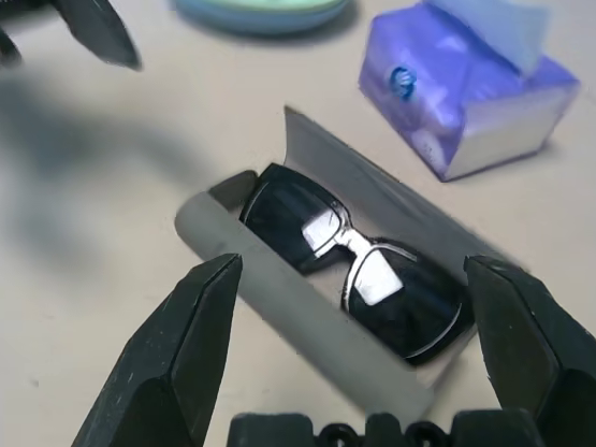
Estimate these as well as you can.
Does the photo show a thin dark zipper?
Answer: Nope
Estimate depth: pixel (x=345, y=371).
Answer: 18.3 centimeters
black sunglasses visible?
Answer: Yep
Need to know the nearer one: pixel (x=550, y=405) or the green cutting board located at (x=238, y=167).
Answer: Green cutting board not visible
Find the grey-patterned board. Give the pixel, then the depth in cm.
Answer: Not visible
